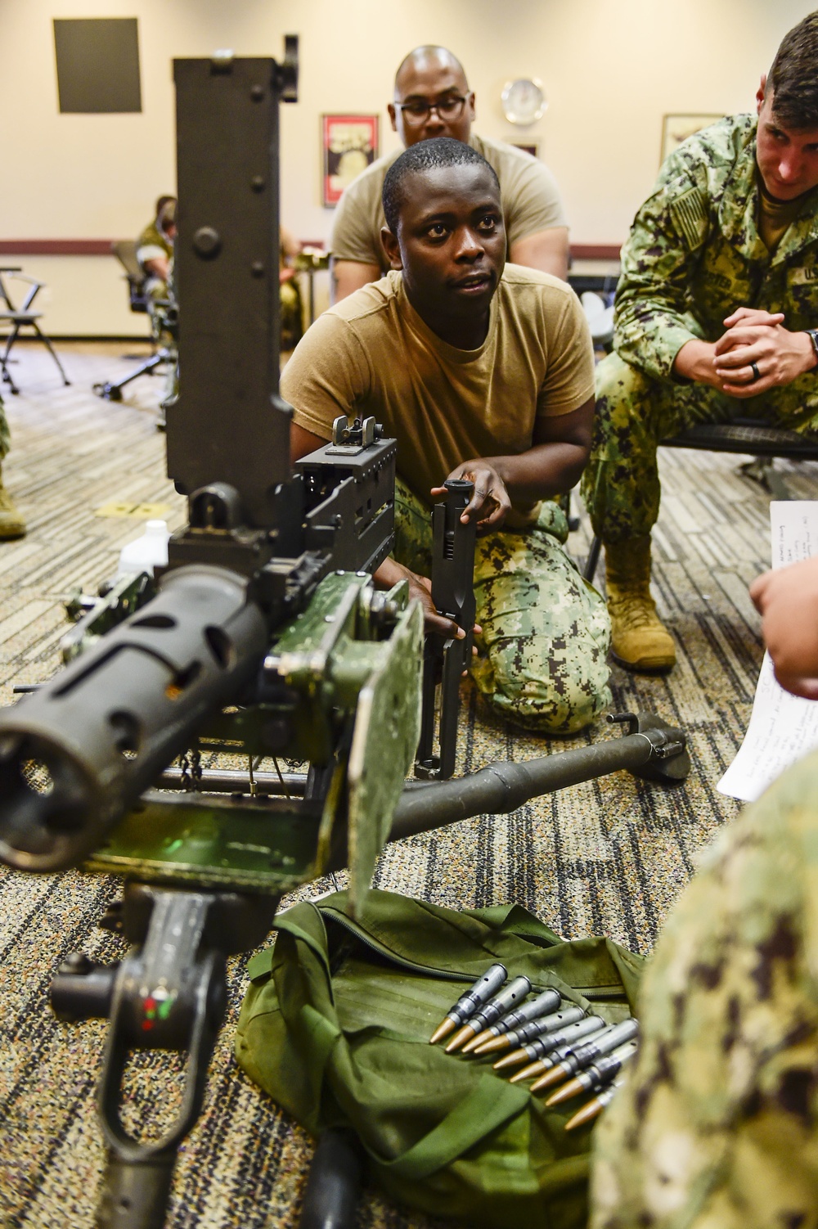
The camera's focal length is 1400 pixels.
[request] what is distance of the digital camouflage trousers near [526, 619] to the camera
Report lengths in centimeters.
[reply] It's roughly 211.9 centimeters from the lens.
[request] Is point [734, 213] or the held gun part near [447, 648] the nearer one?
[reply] The held gun part near [447, 648] is in front.
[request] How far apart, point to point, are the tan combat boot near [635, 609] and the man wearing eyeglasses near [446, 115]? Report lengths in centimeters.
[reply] 104.4 centimeters or so.
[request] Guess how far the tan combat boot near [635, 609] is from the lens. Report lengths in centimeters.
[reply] Approximately 241.1 centimeters.
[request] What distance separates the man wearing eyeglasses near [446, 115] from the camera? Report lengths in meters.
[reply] Maybe 2.697 meters.
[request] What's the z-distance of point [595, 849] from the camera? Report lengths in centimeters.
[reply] I'd estimate 180.5 centimeters.
